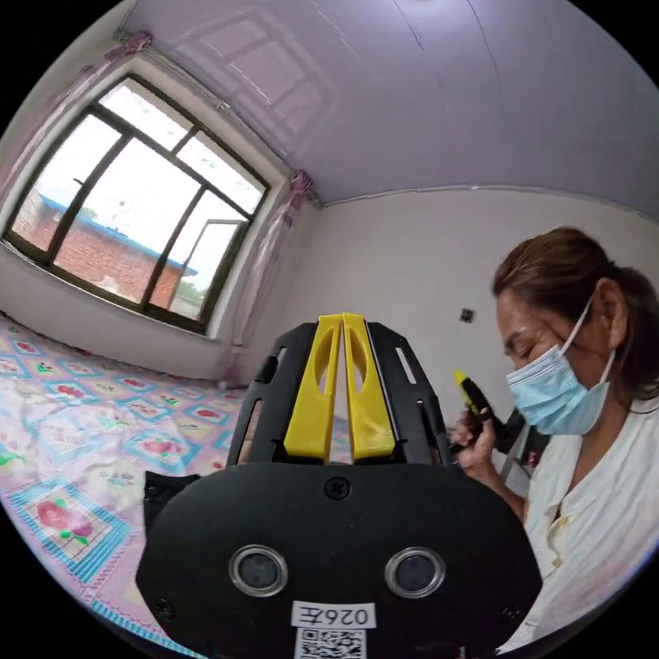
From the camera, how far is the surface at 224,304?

2.12 m.

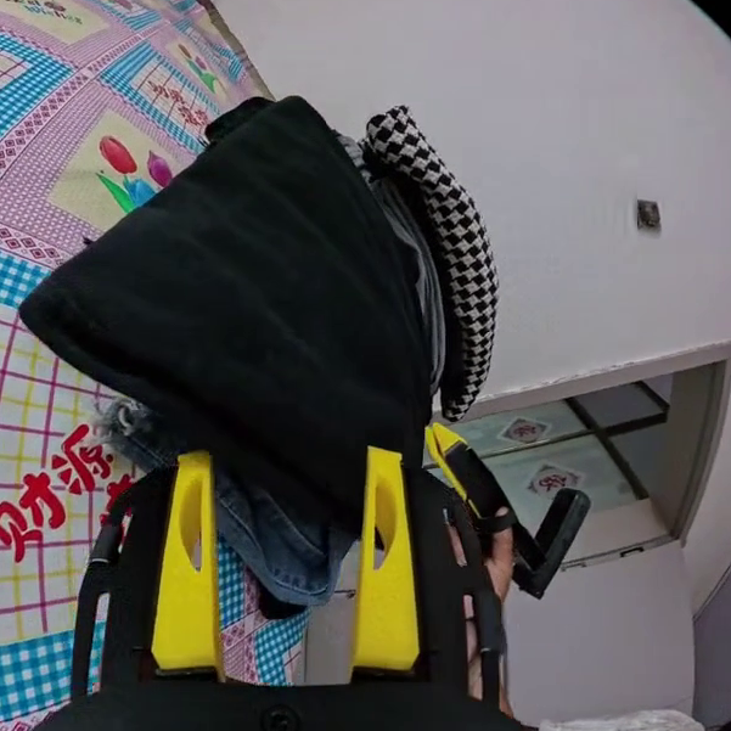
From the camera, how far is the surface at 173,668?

0.04 m.

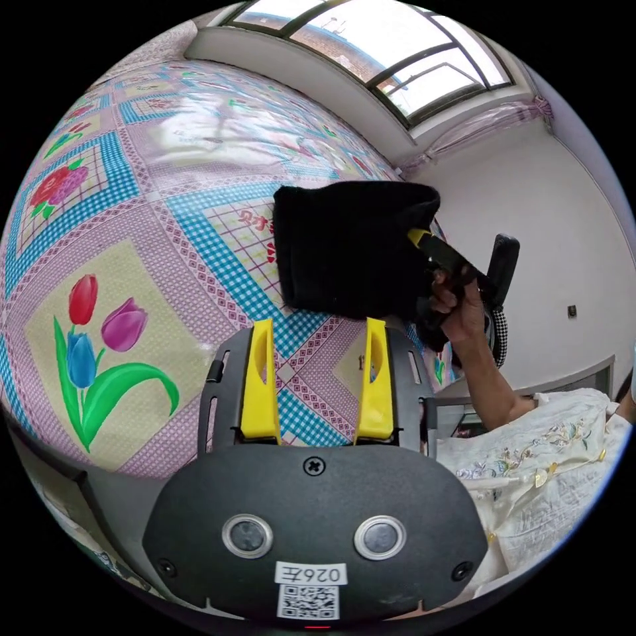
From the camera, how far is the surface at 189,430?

0.15 m.

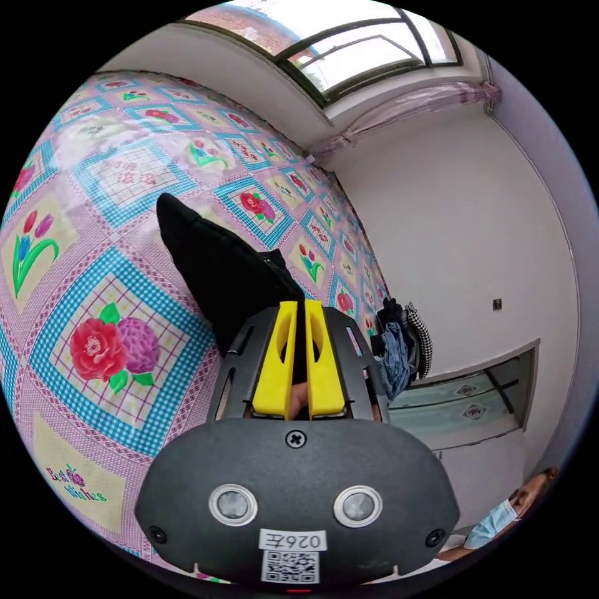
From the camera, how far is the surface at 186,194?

0.32 m.

